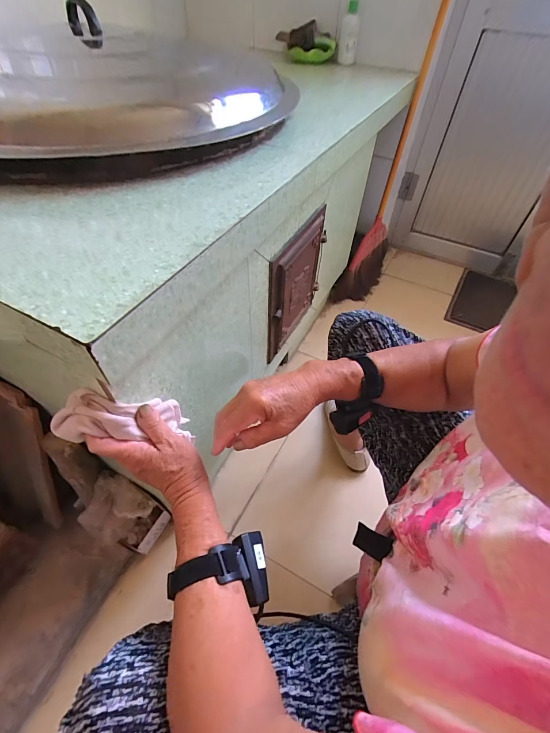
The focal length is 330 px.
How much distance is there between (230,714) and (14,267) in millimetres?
422

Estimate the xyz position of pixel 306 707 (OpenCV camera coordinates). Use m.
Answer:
(0.028, 0.312, 0.295)

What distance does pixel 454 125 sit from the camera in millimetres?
1101

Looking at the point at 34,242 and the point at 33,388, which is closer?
the point at 34,242

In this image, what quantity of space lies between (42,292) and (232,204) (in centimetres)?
24.3

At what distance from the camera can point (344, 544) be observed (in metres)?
0.720

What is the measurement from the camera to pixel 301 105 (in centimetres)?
62.9

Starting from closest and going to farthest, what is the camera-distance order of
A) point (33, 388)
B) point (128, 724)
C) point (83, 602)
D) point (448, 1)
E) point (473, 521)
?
point (473, 521) → point (128, 724) → point (33, 388) → point (83, 602) → point (448, 1)

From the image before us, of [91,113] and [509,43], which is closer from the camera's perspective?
[91,113]

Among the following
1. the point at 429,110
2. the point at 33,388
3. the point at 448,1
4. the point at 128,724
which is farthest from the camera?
the point at 429,110

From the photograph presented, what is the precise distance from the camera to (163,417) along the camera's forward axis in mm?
401

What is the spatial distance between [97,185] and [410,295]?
1156mm

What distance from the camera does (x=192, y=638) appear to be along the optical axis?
0.873 feet

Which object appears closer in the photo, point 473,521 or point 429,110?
point 473,521

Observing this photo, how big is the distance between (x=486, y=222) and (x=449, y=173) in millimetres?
239

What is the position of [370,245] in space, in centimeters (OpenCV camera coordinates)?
(35.5, -44.7, 122.8)

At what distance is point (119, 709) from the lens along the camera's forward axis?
25.5 centimetres

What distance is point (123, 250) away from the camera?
14.07 inches

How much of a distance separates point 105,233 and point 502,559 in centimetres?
45.4

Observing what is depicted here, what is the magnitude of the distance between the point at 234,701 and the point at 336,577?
532 mm

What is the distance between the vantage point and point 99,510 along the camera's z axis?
65.9cm

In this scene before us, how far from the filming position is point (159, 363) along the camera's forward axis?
393mm

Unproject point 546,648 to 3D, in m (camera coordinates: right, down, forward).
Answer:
(0.122, 0.127, 0.145)
